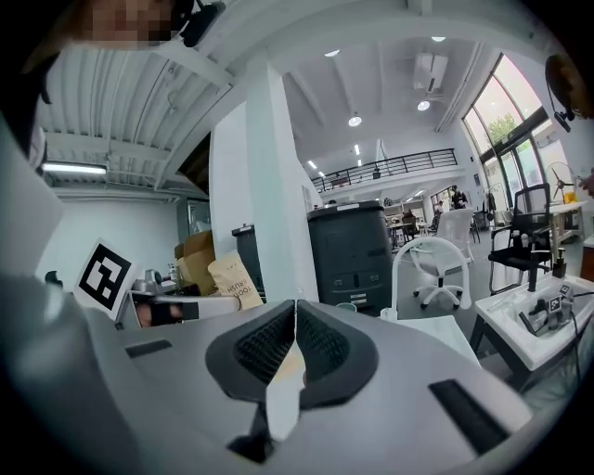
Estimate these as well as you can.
How far from the camera would you say the spot at pixel [349, 160] is?
A) 380.1cm
B) 547.0cm
B) 547.0cm
How much is the distance from the spot at pixel [239, 237] to the printed packet @ [233, 278]?
A) 73.9cm
B) 112.1cm
B) 112.1cm
How far away from the viewer does the printed packet @ [233, 278] sit?
A) 36.7cm
B) 18.0cm
C) 74.7cm
D) 8.9cm
B) 18.0cm
